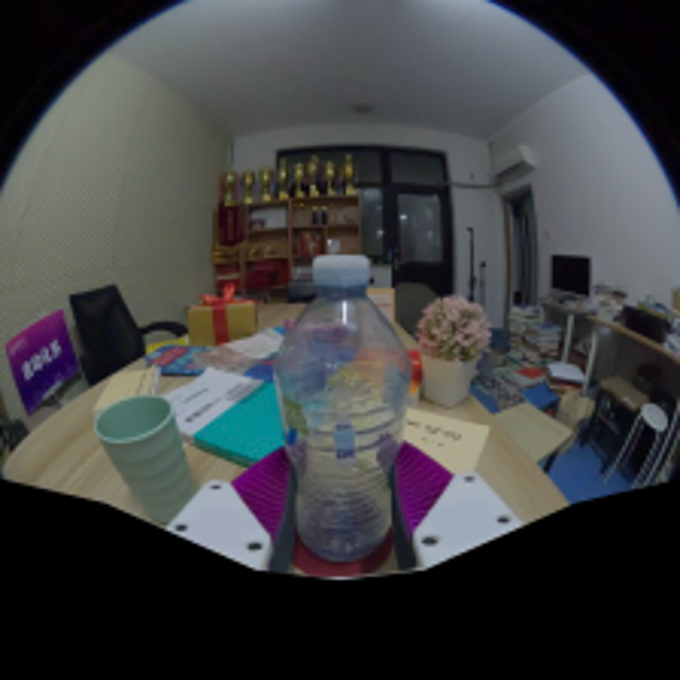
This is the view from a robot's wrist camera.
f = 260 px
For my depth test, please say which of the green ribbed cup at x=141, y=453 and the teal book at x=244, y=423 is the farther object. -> The teal book
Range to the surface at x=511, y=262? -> 3.32m
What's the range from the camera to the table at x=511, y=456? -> 0.25m
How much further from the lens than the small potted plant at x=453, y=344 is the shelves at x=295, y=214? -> 2.71m
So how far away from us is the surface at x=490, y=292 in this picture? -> 3.51m
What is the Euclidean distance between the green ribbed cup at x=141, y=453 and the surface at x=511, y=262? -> 4.38m
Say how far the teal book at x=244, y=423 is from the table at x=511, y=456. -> 0.34m
